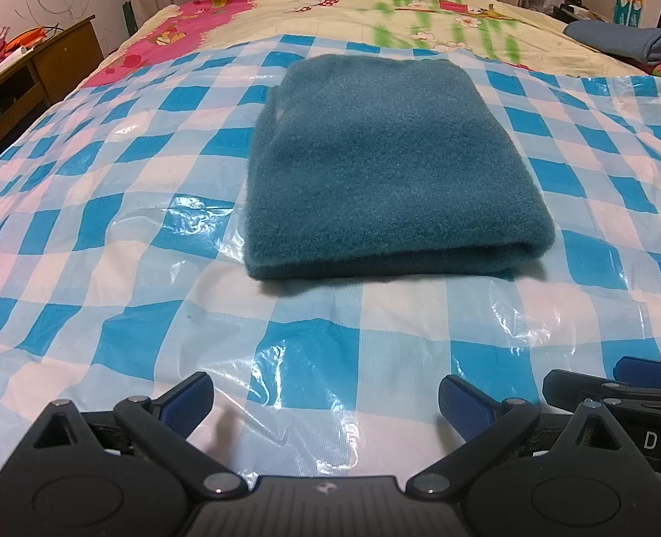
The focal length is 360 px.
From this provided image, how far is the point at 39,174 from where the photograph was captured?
0.369 metres

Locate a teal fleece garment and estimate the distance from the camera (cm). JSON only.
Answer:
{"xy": [385, 173], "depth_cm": 22.7}

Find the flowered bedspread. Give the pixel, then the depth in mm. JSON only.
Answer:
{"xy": [419, 16], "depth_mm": 564}

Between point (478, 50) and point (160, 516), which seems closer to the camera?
point (160, 516)

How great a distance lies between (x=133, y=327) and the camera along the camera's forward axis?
0.191 meters

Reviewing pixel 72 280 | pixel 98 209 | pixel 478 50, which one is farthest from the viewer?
pixel 478 50

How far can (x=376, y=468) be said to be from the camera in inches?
5.77

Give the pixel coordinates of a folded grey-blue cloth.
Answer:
(629, 44)

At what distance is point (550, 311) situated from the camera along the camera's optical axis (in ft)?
0.667

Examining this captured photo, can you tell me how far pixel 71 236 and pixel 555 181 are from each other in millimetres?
469

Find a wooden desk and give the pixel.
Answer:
(51, 63)

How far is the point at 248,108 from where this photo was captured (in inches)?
14.76

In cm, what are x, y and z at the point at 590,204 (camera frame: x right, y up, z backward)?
(24.5, 6.6, -27.1)

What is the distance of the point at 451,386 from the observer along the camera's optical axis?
0.127 m

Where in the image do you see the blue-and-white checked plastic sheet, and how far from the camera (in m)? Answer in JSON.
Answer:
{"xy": [84, 230], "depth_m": 0.276}

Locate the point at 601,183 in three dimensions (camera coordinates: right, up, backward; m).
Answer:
(0.284, 0.096, -0.290)

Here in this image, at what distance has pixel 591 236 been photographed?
0.246m

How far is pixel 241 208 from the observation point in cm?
27.1

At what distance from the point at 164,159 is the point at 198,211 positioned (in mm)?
95

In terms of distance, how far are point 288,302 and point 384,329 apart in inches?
2.32

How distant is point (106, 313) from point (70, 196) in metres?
0.192

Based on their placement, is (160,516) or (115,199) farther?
(115,199)
